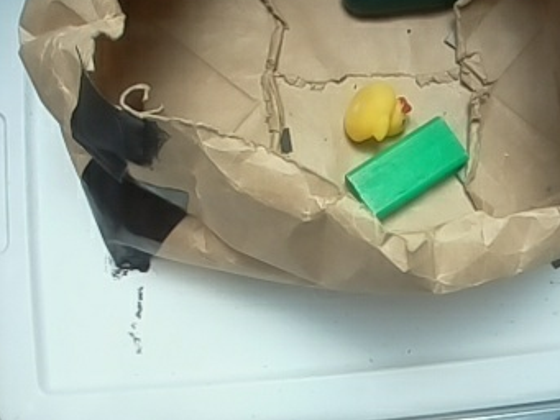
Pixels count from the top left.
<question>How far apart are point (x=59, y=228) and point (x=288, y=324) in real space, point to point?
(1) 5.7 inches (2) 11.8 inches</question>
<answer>(1)</answer>
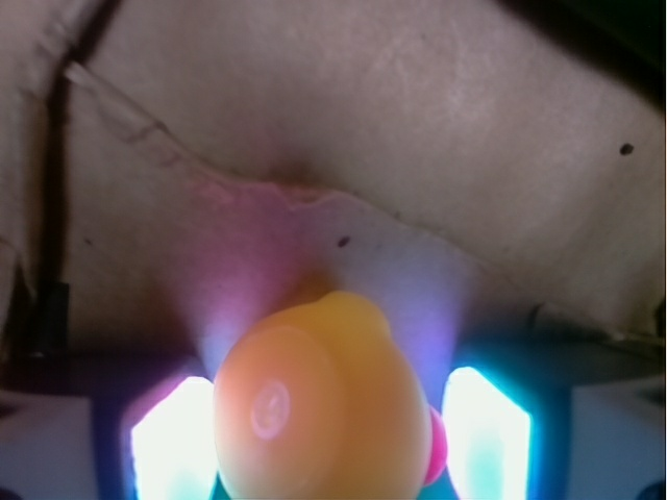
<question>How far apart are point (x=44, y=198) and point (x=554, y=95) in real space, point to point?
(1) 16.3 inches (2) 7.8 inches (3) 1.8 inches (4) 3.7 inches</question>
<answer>(4)</answer>
